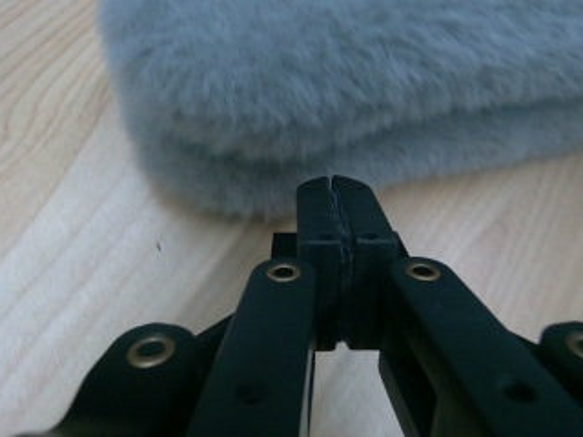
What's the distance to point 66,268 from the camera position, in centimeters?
Roughly 11.6cm.
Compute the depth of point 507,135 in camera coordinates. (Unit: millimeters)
Roughly 135mm.
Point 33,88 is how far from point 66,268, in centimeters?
Roughly 6.8cm.
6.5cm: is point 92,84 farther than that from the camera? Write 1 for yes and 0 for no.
1
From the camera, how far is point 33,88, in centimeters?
Roughly 13.9cm.
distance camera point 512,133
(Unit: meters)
Roughly 0.135m.
